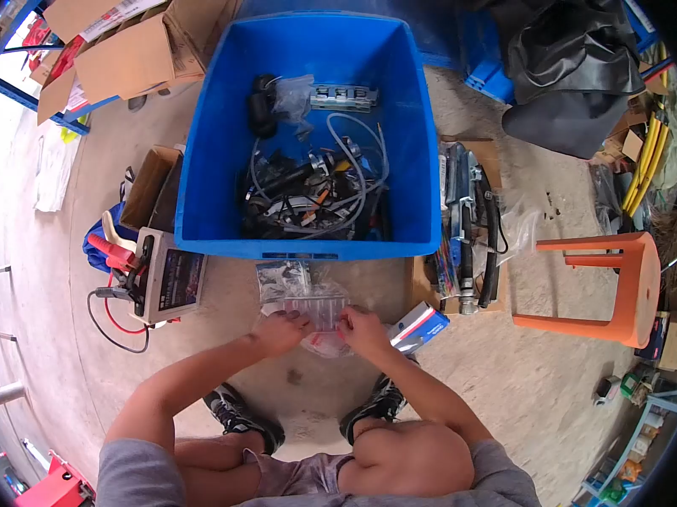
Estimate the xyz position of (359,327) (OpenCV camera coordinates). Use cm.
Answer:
(4.4, 15.5, 52.8)

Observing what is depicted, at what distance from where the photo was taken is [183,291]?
549mm

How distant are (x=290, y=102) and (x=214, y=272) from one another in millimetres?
526

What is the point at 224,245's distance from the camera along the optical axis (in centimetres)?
35.8

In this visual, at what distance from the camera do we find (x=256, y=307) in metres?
0.650

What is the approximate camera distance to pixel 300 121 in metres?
0.657

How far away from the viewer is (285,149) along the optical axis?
659 mm

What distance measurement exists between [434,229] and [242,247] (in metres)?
0.285

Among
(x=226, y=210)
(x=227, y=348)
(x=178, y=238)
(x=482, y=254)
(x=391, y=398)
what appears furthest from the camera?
(x=482, y=254)

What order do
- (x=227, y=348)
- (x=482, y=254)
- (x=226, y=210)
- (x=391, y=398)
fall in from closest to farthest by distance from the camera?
1. (x=227, y=348)
2. (x=226, y=210)
3. (x=391, y=398)
4. (x=482, y=254)

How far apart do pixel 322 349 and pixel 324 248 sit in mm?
369

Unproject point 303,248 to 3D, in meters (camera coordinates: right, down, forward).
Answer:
(-0.050, -0.008, 0.376)

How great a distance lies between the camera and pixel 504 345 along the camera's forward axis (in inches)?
27.57

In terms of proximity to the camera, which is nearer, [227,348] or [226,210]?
[227,348]

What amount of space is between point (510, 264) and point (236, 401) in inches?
36.25

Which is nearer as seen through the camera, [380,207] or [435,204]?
[435,204]

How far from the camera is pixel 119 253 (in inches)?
14.79

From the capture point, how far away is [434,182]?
0.378 metres

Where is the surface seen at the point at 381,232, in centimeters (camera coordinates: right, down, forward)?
(10.3, -5.0, 61.5)

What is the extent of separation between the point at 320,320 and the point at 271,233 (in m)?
0.238

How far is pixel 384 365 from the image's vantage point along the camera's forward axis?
0.475 metres

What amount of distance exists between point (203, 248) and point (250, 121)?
44.0 centimetres
